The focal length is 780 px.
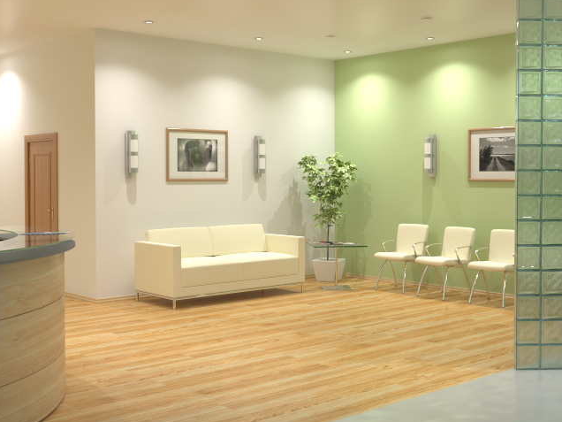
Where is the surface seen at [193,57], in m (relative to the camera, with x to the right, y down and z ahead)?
(-1.16, -2.05, 10.46)

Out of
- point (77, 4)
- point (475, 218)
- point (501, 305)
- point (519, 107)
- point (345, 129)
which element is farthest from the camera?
point (345, 129)

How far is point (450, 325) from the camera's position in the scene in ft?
26.8

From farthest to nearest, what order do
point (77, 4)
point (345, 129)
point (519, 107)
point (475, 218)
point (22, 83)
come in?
point (345, 129), point (22, 83), point (475, 218), point (77, 4), point (519, 107)

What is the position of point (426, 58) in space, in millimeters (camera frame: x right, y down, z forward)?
(2022, -2114, 10823)

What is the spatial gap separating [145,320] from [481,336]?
3.51 metres

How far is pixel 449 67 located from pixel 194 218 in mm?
3997

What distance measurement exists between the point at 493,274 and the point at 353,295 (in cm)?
184

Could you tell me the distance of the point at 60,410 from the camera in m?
5.26

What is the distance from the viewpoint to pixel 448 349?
7028 millimetres

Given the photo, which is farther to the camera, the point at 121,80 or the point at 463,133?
the point at 463,133

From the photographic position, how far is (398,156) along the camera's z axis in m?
11.3

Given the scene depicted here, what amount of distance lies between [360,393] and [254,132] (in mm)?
6109

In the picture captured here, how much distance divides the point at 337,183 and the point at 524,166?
5.66 m

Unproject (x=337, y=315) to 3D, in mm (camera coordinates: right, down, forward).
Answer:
(637, 1163, 8767)

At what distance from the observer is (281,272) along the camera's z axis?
10.2 m

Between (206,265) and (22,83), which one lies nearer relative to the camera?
(206,265)

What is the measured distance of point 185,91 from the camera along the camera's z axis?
10.4 m

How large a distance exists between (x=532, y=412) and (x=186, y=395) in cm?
237

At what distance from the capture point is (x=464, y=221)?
10.4 metres

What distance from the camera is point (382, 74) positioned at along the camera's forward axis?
11443 mm

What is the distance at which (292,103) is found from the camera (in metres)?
11.6

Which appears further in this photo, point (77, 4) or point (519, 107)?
point (77, 4)
